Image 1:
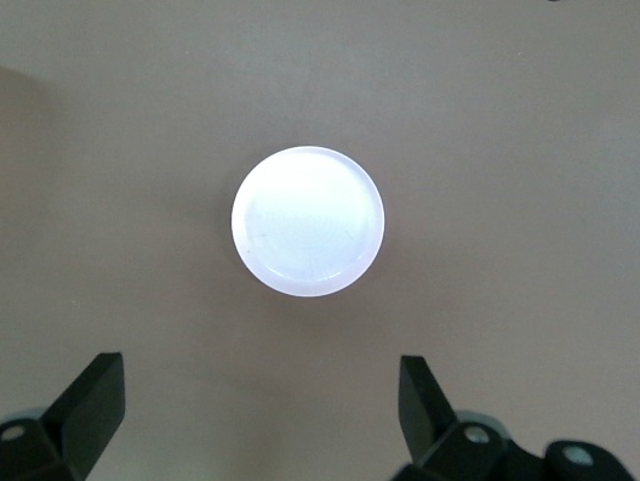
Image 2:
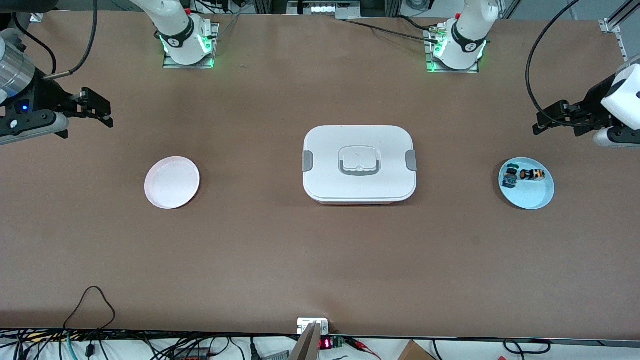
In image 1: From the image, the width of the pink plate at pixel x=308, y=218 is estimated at 0.187 m.
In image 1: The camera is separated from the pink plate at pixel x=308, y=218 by 0.587 m.
